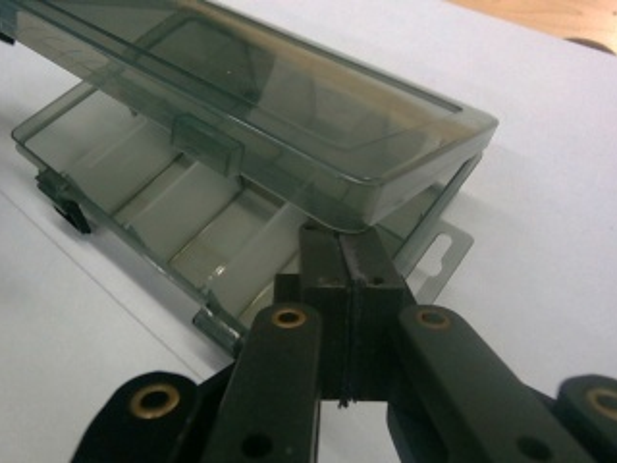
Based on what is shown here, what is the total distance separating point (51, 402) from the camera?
180 mm

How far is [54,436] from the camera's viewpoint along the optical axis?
173 mm

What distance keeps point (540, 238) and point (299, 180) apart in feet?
0.502

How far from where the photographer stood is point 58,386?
18.3 cm

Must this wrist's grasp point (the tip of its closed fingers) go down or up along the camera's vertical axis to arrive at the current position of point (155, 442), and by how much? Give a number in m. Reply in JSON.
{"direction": "down", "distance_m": 0.018}

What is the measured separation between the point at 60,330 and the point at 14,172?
0.118 m

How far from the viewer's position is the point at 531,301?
190 millimetres

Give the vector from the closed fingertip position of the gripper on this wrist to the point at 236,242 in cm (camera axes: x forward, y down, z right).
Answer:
(10.3, -0.1, -4.3)

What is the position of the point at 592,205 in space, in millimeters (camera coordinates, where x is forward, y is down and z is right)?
(214, -13, 143)

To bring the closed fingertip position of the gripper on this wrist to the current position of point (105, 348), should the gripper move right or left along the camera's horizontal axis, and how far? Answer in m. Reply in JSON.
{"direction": "left", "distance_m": 0.100}

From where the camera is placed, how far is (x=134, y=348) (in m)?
0.190

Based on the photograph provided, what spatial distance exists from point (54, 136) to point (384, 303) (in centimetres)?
22.3

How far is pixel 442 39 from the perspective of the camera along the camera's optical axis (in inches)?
11.36

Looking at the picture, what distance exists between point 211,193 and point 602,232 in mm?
192

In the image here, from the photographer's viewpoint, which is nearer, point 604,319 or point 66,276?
point 604,319

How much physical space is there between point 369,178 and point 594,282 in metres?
0.156

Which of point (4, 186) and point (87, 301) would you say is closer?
point (87, 301)

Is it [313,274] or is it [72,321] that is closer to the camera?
[313,274]

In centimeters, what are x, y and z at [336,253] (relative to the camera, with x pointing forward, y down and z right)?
(9.1, 0.5, 0.6)

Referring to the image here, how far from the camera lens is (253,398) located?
53 mm

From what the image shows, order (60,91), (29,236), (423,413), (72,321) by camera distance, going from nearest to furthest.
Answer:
(423,413) < (72,321) < (29,236) < (60,91)

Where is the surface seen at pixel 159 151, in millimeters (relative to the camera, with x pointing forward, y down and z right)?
(231, -45, -83)

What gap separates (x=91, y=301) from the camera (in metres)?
0.204

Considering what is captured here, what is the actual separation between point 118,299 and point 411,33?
25.5cm

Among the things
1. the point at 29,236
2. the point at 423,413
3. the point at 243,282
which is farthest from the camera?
the point at 29,236

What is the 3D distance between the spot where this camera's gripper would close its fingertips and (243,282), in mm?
72

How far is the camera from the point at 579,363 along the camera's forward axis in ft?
0.576
